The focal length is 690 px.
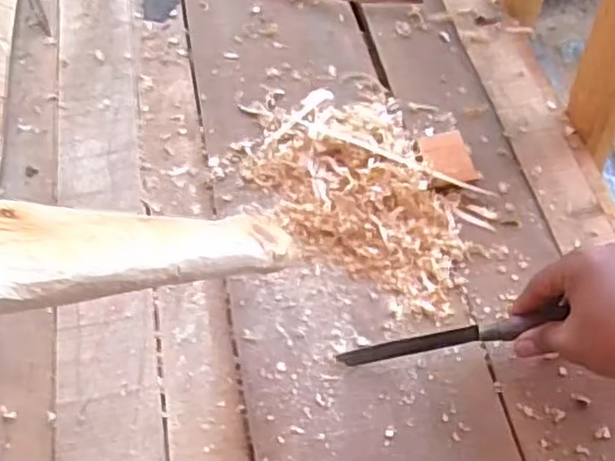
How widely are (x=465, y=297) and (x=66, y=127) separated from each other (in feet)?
1.464

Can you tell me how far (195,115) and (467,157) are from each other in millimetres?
278

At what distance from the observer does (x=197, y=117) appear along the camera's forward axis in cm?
72.0

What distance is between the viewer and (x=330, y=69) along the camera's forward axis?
765 mm

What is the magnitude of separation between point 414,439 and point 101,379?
25.8cm

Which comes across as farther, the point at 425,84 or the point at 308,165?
the point at 425,84

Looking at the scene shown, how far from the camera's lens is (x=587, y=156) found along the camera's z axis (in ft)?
2.293

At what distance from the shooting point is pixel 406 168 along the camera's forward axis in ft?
2.071

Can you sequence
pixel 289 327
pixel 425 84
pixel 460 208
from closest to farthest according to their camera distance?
pixel 289 327 → pixel 460 208 → pixel 425 84

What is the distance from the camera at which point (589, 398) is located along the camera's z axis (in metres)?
0.538

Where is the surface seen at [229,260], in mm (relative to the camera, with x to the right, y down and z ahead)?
(-42, 16, 364)

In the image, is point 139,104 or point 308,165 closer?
point 308,165

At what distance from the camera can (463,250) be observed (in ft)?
2.013

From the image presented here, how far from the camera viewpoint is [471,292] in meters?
0.594

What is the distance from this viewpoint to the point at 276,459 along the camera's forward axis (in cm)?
51.0

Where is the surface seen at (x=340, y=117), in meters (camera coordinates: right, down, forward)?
(0.032, -0.112, 0.699)

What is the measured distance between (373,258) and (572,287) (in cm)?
17.6

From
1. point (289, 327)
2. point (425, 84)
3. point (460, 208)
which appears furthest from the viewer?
point (425, 84)

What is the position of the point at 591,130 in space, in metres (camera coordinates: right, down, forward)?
(0.272, -0.095, 0.684)

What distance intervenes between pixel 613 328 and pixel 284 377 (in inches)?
9.63

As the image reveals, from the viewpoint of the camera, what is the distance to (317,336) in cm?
57.2

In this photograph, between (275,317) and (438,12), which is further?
(438,12)

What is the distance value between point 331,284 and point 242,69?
28.8 cm
